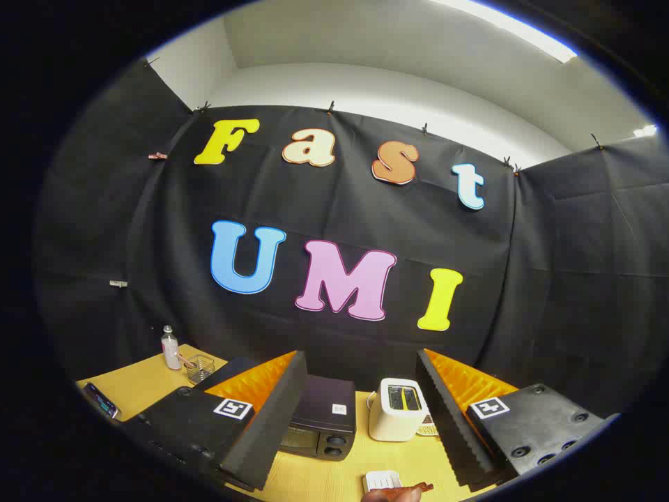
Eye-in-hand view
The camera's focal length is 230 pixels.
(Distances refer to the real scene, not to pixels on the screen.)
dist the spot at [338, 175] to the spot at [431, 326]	0.810 metres
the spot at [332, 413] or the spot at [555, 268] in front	the spot at [332, 413]
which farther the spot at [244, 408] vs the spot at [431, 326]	the spot at [431, 326]
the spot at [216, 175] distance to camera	0.883 metres
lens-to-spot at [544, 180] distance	0.771 metres
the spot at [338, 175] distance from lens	0.890 metres
